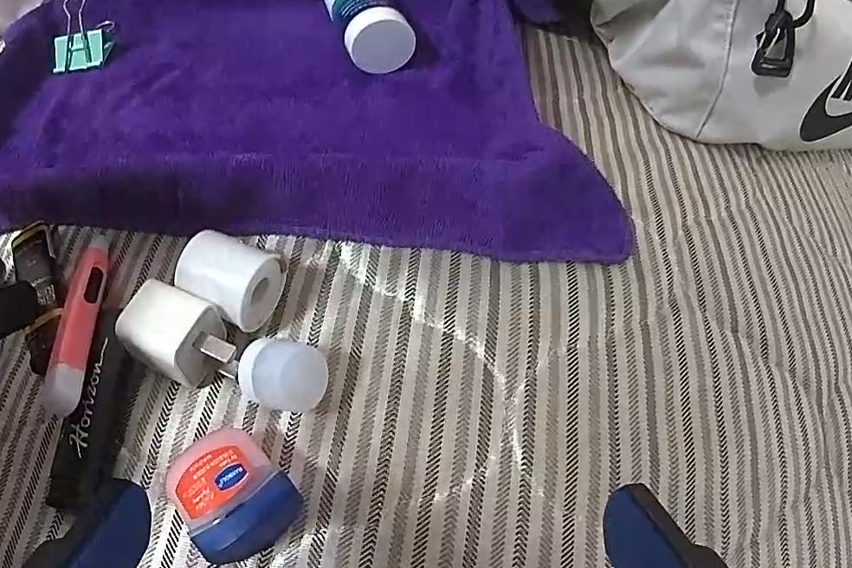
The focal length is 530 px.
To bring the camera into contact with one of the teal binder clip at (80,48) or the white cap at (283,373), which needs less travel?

the white cap

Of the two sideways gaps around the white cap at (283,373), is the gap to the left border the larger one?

no

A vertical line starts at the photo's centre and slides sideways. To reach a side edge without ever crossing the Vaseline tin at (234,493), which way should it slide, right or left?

right

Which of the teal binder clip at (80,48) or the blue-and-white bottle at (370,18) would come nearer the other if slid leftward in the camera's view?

the blue-and-white bottle

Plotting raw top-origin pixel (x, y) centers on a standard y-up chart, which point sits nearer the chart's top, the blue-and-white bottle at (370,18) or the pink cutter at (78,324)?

the pink cutter

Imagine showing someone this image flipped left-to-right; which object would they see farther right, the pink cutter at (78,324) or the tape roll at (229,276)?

the pink cutter

